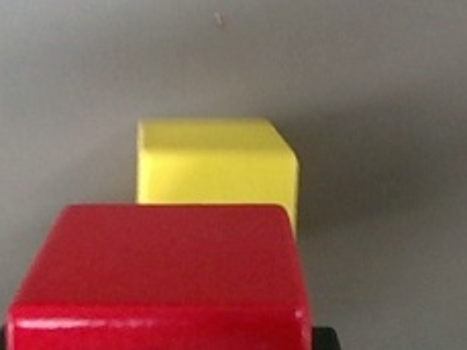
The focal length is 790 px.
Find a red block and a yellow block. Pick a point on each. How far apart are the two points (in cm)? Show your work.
Red block: at (158, 326), depth ≈ 13.3 cm
Yellow block: at (194, 161), depth ≈ 25.5 cm
Difference across the image ≈ 1.4 cm
Depth difference = 25.5 − 13.3 = 12.2 cm
Distance = √(difference across the image² + depth difference²) = √(1.4² + 12.2²) = 12.3 cm
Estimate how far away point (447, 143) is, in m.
0.305
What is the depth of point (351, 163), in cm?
30.2
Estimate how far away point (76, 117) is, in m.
0.289
